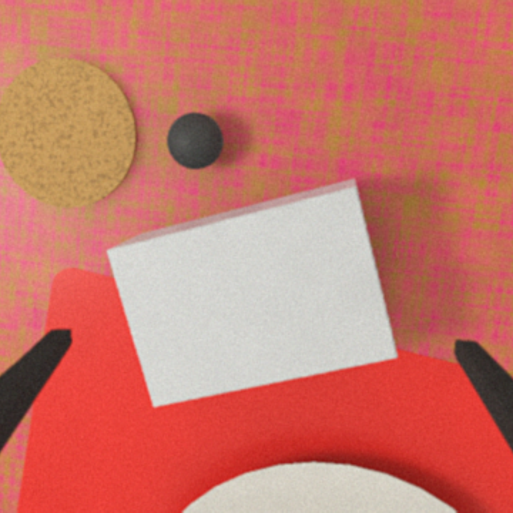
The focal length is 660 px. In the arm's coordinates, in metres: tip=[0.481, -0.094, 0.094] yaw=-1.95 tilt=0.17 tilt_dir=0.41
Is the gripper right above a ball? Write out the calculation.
Ball: at (195, 140)
Where the gripper would land: (307, 229)
Error right in the image ≈ -0.063 m
Error up in the image ≈ 0.043 m
Image right, in the arm's axes = (cos(yaw), sin(yaw)) = (cos(-1.95), sin(-1.95)) = (-0.370, -0.929)
Image up, in the arm's axes = (-sin(yaw), cos(yaw)) = (0.929, -0.370)
Move = error right × image right + error up × image up = -0.063 × (-0.370, -0.929) + 0.043 × (0.929, -0.370) = (0.063, 0.043) m
Target = tip + move = (0.481, -0.094) + (0.063, 0.043) = (0.544, -0.051) m
Length of the move = √(0.063² + 0.043²) = 0.076 m
Lined up (within 0.02 m)? 0.076 ≥ 0.02, so no
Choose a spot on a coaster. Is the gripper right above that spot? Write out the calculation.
Coaster: at (66, 133)
Where the gripper would land: (307, 229)
Error right in the image ≈ -0.149 m
Error up in the image ≈ 0.045 m
Image right, in the arm's axes = (cos(yaw), sin(yaw)) = (cos(-1.95), sin(-1.95)) = (-0.370, -0.929)
Image up, in the arm's axes = (-sin(yaw), cos(yaw)) = (0.929, -0.370)
Move = error right × image right + error up × image up = -0.149 × (-0.370, -0.929) + 0.045 × (0.929, -0.370) = (0.097, 0.122) m
Target = tip + move = (0.481, -0.094) + (0.097, 0.122) = (0.578, 0.028) m
Length of the move = √(0.097² + 0.122²) = 0.156 m
Lined up (within 0.02 m)? 0.156 ≥ 0.02, so no
